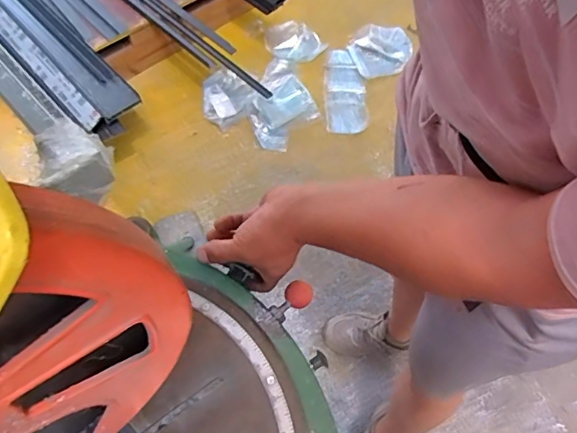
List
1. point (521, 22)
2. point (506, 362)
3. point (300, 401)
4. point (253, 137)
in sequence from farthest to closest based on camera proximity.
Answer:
point (253, 137)
point (506, 362)
point (300, 401)
point (521, 22)

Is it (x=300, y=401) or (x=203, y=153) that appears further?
(x=203, y=153)

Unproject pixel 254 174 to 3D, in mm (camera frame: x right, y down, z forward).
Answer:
(-100, -123, 1464)

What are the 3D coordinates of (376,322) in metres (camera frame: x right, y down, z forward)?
(0.215, 0.259, 1.188)

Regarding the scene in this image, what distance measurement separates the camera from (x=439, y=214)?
0.362 meters

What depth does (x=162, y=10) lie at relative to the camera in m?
1.580

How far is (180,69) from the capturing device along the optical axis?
1.668 m

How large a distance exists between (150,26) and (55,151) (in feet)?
3.663

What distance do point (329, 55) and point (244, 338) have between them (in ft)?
4.618

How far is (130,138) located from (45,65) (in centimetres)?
28.8

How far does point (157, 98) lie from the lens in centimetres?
161.1

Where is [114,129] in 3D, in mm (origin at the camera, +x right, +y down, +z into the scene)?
(-449, -227, 1315)

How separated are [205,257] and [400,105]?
0.286 m

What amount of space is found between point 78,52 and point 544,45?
141.7cm

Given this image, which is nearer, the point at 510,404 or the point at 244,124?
the point at 510,404

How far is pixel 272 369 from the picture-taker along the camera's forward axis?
468mm

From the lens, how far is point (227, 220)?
0.548 m

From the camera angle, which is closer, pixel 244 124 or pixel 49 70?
pixel 49 70

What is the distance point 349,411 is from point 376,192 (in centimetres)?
92.0

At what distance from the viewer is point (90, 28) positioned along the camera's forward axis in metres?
1.509

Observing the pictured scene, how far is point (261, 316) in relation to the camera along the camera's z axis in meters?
0.499

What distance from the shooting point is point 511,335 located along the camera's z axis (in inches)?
21.54

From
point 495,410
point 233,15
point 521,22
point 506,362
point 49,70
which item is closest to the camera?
point 521,22
